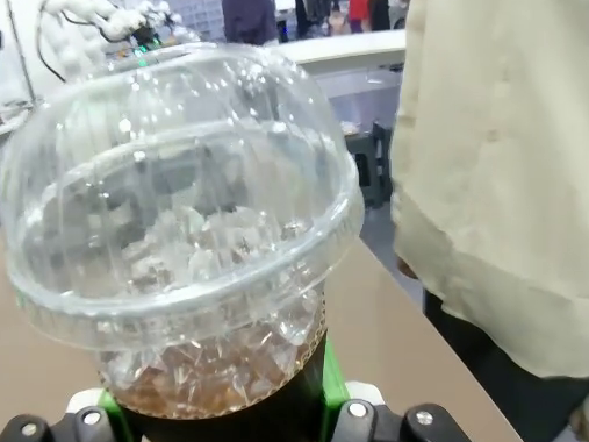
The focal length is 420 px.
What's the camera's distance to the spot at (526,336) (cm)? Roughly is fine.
The depth is 38 cm.

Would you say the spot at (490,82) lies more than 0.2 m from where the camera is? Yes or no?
yes

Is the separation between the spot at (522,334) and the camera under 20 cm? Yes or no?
no

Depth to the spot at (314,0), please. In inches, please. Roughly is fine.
236 in from the camera.

